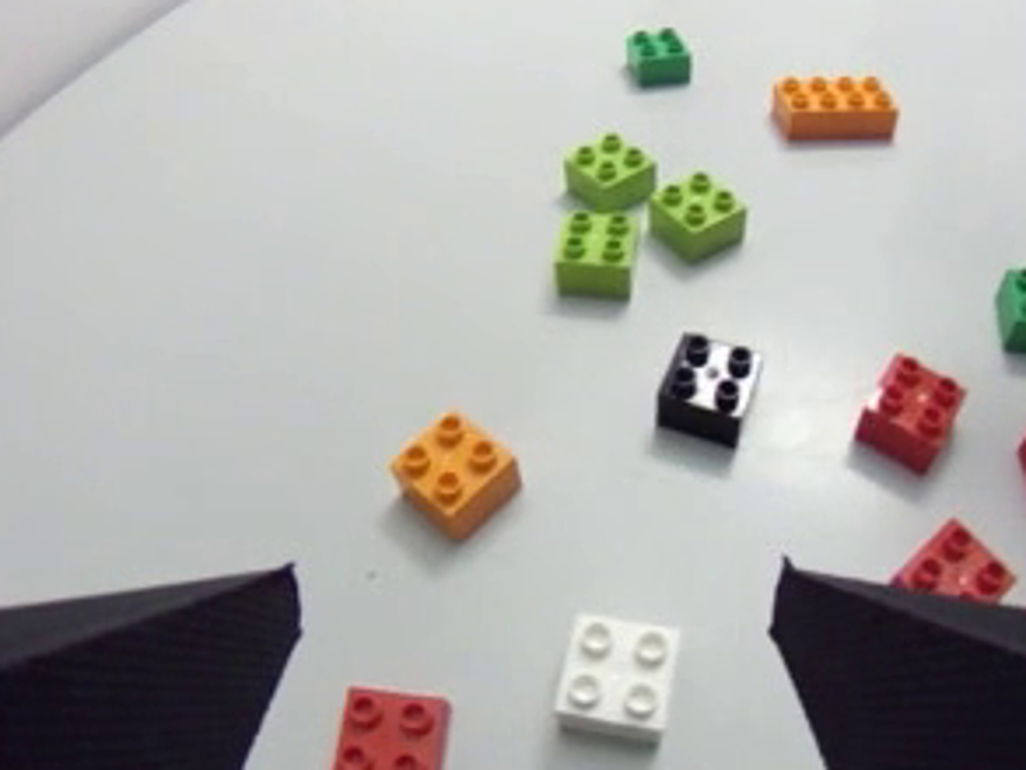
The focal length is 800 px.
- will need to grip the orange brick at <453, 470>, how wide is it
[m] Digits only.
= 0.035
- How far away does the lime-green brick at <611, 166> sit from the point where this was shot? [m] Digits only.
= 0.353
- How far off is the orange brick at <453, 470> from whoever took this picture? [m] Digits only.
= 0.259
